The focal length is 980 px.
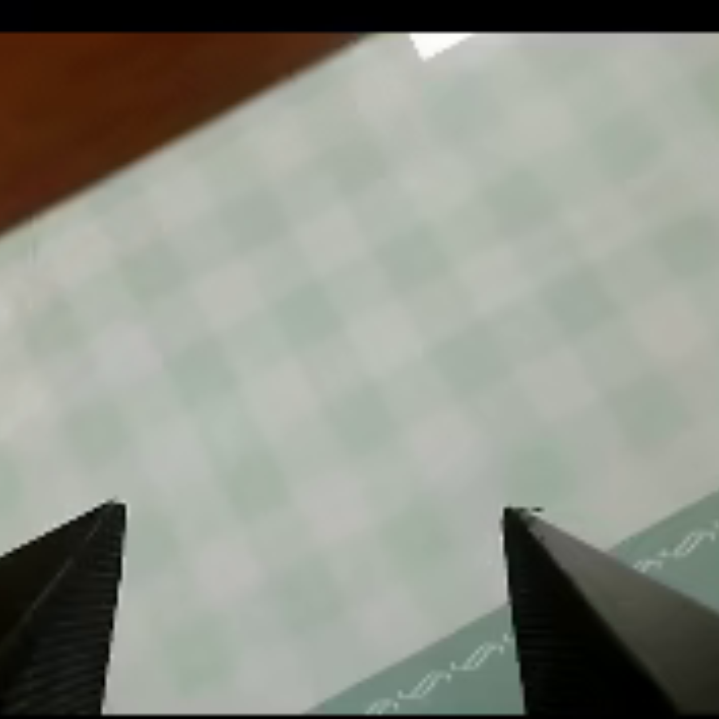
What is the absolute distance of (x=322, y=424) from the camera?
61.4cm

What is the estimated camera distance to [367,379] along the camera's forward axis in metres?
0.619

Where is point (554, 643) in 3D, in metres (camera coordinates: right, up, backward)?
(0.020, -0.030, -0.101)

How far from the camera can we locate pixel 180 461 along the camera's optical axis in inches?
24.27

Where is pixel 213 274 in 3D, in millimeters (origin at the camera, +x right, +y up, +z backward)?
(-97, 57, -649)

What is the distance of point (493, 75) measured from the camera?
0.669m

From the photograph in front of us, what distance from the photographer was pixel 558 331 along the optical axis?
0.616 m

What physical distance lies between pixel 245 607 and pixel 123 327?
0.202m

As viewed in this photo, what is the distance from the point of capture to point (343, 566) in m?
0.589

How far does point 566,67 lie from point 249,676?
1.459ft

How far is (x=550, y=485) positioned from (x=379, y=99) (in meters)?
0.285

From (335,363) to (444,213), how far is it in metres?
0.123

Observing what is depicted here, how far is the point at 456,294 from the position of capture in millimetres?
629

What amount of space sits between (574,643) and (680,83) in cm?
62.5

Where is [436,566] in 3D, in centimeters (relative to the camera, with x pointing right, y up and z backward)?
(4.6, -12.4, -58.4)

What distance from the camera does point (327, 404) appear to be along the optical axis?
0.618 meters

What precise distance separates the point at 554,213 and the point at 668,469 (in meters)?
0.178

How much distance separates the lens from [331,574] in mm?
588
